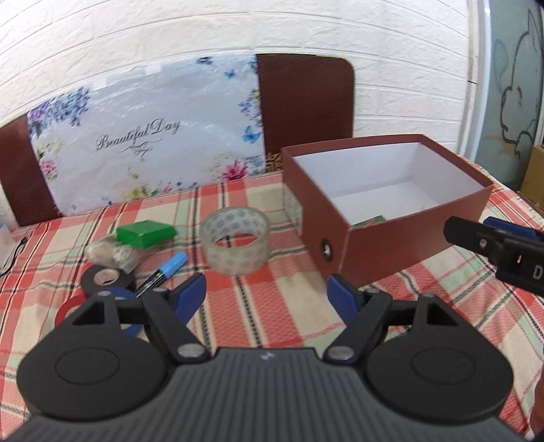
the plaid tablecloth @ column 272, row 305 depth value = 26.5 cm
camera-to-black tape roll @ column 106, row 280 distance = 26.7 cm
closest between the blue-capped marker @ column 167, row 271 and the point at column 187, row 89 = the blue-capped marker @ column 167, row 271
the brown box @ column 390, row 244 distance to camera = 23.9 cm
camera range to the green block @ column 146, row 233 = 29.0 cm
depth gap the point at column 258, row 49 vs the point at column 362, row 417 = 36.5 cm
